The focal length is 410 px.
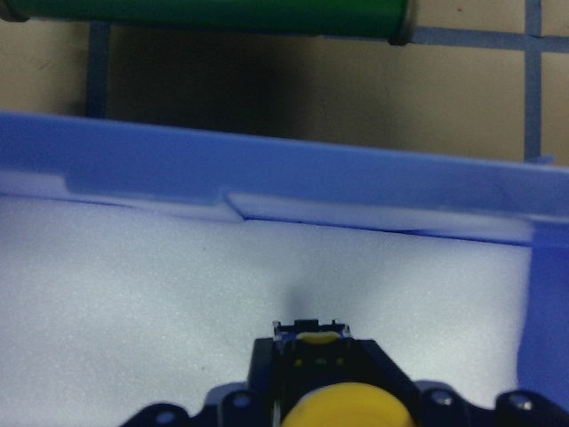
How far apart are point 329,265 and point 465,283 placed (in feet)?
0.218

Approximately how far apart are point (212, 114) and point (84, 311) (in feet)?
0.378

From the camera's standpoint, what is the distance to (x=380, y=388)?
0.406 feet

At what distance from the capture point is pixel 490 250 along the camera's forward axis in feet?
0.656

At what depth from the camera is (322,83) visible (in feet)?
0.739

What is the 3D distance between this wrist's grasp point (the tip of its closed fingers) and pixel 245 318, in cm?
4.5

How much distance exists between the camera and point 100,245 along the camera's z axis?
0.188m

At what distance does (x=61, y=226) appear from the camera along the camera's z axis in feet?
0.614

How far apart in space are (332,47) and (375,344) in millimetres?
159

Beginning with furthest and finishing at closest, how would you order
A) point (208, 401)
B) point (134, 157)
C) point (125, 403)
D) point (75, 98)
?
1. point (75, 98)
2. point (125, 403)
3. point (208, 401)
4. point (134, 157)

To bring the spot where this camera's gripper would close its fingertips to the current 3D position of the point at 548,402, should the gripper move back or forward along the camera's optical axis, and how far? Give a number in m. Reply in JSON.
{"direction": "back", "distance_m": 0.056}

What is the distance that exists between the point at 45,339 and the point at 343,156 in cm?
17.1

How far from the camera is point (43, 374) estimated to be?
0.606 feet

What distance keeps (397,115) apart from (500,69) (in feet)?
0.216

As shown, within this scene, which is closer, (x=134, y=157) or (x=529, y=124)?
(x=134, y=157)

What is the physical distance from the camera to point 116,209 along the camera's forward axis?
189mm

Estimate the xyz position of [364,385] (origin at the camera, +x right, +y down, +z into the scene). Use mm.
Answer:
(22, 48, 115)

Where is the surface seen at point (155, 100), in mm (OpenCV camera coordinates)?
(-69, -60, 218)

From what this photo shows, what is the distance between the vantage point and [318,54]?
0.740 feet

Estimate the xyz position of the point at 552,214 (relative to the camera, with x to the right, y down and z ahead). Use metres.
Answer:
(0.055, 0.000, 0.086)

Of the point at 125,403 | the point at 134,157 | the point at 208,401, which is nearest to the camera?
the point at 134,157

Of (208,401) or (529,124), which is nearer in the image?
(208,401)

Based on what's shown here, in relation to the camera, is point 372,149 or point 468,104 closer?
point 372,149

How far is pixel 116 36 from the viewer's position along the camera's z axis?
0.717ft

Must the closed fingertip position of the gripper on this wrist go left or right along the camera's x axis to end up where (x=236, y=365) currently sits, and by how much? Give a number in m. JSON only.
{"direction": "left", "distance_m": 0.035}

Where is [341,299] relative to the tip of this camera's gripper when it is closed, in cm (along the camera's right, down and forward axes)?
(1.4, -1.7, 3.5)
